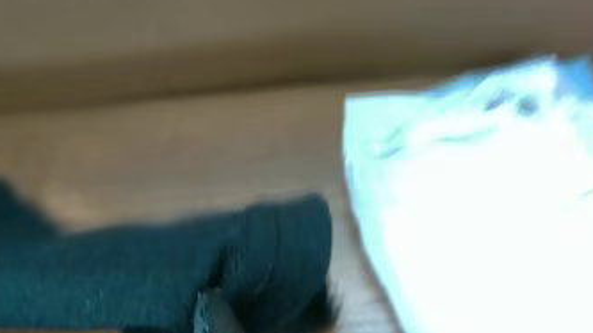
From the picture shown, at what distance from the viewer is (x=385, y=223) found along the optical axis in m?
0.547

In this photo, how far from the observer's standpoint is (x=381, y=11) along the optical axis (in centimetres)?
61.3

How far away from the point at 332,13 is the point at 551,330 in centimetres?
33.9

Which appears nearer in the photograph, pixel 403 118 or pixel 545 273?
pixel 545 273

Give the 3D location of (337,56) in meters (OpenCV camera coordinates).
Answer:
(0.045, -0.128, 0.678)

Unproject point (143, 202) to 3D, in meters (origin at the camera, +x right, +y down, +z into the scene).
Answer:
(-0.179, 0.042, 0.661)

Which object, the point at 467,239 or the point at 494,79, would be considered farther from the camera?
the point at 494,79

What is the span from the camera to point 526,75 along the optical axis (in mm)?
564

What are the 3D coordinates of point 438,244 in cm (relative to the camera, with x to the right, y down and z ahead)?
(11.7, 6.5, 53.4)

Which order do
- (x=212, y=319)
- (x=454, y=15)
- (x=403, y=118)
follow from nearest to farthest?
(x=212, y=319)
(x=403, y=118)
(x=454, y=15)

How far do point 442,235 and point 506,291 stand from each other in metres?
0.062

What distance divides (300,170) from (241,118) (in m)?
0.102

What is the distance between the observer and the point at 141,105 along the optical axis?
729mm

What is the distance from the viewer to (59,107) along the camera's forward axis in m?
0.733

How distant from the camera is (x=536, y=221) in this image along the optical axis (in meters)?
0.529

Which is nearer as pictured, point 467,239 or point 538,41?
point 467,239

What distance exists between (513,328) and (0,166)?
0.593 metres

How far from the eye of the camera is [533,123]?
22.09 inches

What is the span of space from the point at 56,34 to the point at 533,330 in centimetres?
52.3

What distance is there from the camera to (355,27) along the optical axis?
0.634 meters

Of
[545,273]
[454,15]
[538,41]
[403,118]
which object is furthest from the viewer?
[538,41]

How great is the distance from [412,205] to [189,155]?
0.893 ft

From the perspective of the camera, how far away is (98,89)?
703mm
